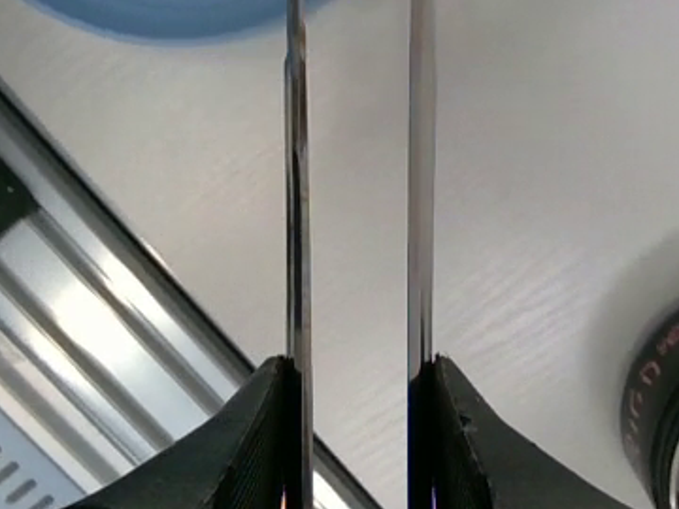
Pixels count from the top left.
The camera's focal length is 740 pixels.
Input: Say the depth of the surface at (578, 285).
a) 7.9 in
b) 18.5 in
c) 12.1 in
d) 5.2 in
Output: c
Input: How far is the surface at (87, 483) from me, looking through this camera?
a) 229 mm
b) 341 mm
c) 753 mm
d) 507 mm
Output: b
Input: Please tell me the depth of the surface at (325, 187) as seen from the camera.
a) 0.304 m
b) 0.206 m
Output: a
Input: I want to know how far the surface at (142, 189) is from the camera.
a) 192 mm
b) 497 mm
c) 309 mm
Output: c
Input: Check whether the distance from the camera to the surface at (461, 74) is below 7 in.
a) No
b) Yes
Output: a
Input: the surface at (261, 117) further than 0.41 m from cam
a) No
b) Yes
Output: a
